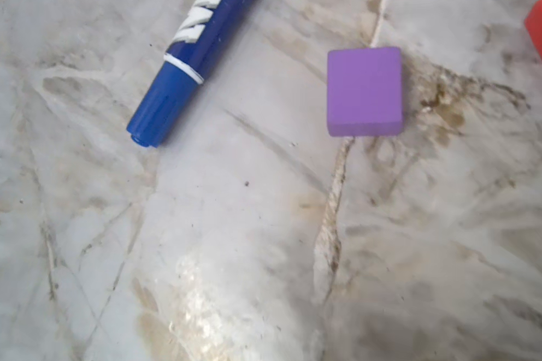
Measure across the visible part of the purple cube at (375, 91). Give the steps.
Physical span ≈ 2.9 cm
Edge pixels: (327, 93), (401, 91)
Span in the image = √((401 - 327)² + (93 - 91)²) = 74 px
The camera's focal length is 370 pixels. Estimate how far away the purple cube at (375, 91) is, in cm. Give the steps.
Distance from the camera = focal length · physical span / span in the image = 370 · 2.9 / 74 = 14.5 cm
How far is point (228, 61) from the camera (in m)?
0.171
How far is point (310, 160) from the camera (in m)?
0.158
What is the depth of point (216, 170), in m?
0.162
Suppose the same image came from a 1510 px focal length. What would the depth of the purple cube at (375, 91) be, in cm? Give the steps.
Distance from the camera = focal length · physical span / span in the image = 1510 · 2.9 / 74 = 59.2 cm
